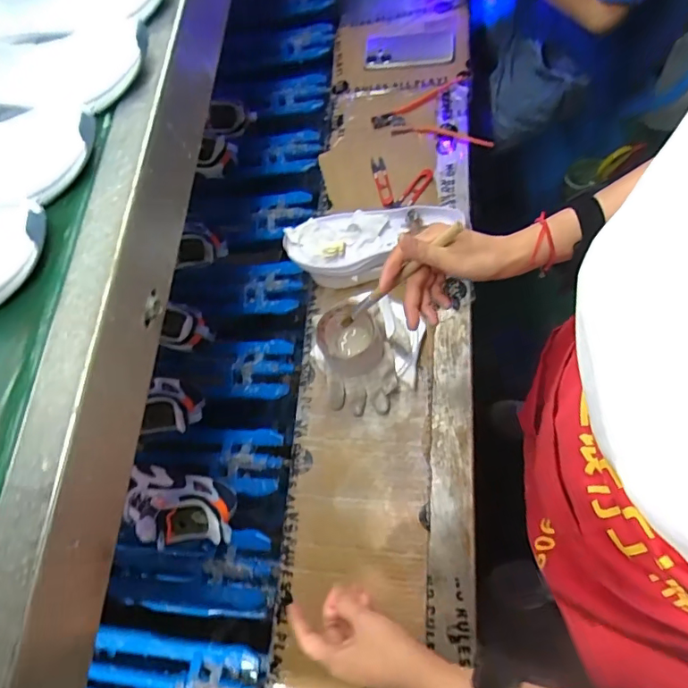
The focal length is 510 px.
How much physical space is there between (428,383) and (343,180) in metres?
0.360

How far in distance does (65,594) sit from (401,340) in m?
0.483

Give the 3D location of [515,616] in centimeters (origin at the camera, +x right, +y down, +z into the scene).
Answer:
(39.0, 62.3, 115.4)

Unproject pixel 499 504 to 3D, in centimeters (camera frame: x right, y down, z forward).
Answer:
(39.7, 40.8, 128.8)

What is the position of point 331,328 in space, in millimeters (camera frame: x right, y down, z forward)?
(-18, -21, 690)

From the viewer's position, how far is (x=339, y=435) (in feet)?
2.213

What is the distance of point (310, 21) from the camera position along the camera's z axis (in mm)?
1015

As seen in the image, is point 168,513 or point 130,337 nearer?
point 130,337

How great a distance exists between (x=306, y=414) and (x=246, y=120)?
22.28 inches

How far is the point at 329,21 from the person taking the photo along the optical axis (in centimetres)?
100.4

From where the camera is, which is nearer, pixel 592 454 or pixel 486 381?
pixel 592 454

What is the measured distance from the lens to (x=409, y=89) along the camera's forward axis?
0.855m

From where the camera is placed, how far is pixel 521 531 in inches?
49.30

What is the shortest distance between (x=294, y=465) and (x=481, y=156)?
69.0 centimetres

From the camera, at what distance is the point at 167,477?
2.314 feet

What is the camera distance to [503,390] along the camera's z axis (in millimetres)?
1314

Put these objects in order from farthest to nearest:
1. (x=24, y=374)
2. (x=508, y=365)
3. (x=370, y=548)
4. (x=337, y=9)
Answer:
(x=508, y=365) → (x=337, y=9) → (x=370, y=548) → (x=24, y=374)

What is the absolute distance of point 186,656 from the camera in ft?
2.170

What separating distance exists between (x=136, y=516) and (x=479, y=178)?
876 millimetres

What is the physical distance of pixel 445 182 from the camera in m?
0.789

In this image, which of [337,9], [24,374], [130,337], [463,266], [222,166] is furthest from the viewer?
[337,9]

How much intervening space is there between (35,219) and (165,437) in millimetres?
446

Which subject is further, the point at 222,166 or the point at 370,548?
the point at 222,166
